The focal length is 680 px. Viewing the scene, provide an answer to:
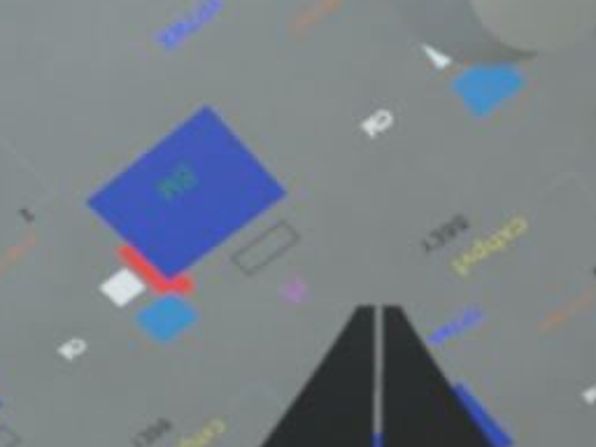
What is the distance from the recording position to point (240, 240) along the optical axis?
344 millimetres

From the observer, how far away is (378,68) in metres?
0.299

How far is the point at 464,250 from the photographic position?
0.337 m

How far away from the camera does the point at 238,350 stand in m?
0.374

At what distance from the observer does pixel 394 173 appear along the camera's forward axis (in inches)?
12.65

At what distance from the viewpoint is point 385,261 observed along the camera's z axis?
0.343 metres

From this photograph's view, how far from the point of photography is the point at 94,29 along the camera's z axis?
303 millimetres

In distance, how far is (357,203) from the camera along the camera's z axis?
0.330 m
